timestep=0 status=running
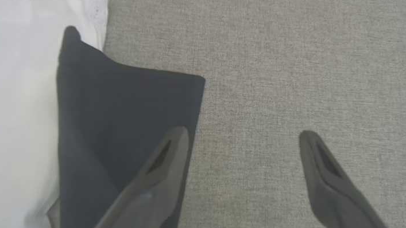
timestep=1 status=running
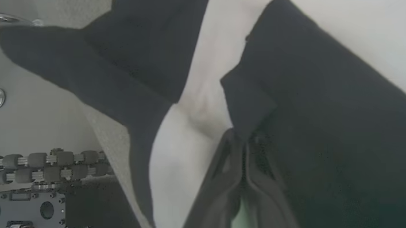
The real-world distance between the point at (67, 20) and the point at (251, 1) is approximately 13 centimetres.
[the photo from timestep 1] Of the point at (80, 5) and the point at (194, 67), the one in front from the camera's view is the point at (194, 67).
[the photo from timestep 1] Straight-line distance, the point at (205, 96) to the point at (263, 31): 4 centimetres.
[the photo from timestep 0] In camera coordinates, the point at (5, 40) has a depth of 19 centimetres.
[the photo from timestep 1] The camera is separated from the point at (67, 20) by 20 centimetres.
